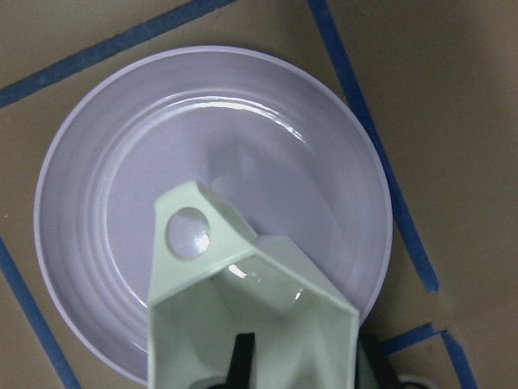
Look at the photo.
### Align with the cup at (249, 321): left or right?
Left, judging by the image.

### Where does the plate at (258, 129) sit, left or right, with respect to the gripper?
That's left.

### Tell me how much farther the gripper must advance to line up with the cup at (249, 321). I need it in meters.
Close to 0.064 meters.

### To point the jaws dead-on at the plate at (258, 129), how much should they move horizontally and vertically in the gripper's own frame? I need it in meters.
You'd move 0.024 meters left and 0.096 meters up.

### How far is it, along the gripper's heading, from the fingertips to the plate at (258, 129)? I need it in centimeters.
8.8 centimeters in the pointing direction.

